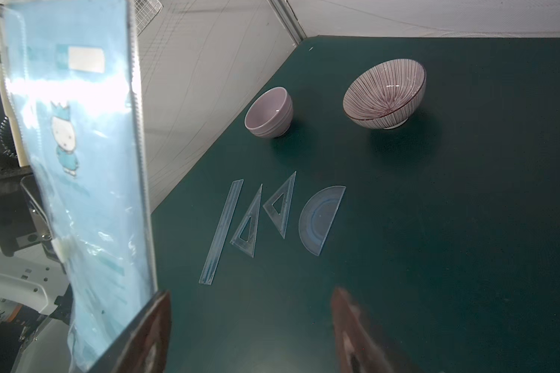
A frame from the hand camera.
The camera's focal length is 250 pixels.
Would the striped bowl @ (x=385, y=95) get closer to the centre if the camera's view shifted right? yes
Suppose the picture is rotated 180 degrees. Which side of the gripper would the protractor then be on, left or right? left
